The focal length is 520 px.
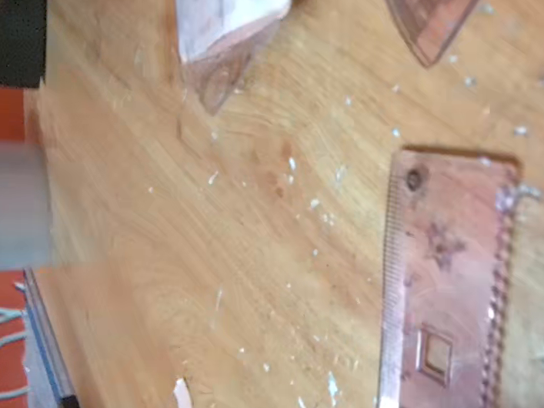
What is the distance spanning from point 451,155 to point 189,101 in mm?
128

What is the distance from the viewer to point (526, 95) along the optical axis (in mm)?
79

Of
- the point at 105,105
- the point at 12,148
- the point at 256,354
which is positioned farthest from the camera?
the point at 12,148

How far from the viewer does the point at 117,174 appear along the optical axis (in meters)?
0.292

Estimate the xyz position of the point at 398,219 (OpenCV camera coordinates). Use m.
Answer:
(0.027, 0.003, 0.108)

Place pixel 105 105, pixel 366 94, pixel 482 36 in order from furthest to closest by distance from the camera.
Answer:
1. pixel 105 105
2. pixel 366 94
3. pixel 482 36

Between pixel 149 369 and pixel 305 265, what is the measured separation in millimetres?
158

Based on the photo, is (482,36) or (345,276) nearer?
(482,36)

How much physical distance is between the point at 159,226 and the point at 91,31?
4.82 inches

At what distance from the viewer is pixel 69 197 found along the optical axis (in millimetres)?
394

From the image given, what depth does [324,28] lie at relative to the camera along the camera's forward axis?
5.04 inches

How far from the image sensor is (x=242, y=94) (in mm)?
168

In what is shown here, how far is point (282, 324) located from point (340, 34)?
0.257 ft

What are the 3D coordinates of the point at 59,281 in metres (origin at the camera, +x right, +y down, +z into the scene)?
(-0.154, 0.057, 0.451)

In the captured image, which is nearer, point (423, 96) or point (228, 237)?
point (423, 96)

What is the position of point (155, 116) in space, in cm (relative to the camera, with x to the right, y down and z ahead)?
(-4.4, -3.2, 23.6)

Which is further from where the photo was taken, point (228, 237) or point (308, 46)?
point (228, 237)

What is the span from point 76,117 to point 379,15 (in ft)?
0.909

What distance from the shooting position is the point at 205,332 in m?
0.208

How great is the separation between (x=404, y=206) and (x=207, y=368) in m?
0.128

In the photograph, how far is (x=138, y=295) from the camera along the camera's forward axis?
0.911 ft

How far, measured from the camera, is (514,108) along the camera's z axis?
8.1 centimetres

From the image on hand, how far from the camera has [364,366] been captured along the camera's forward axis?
0.400 feet
